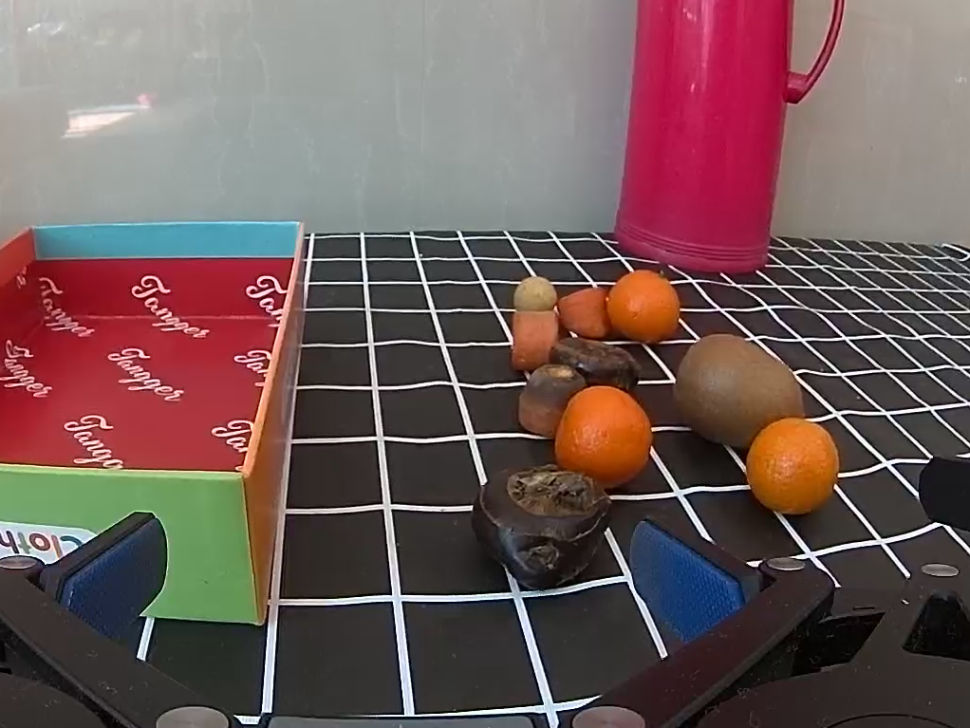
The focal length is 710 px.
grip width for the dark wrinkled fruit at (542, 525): 4 cm
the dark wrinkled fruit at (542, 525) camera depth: 22 cm
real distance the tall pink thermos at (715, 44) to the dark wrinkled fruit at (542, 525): 42 cm
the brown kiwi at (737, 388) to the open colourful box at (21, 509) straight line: 27 cm
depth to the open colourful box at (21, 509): 18 cm
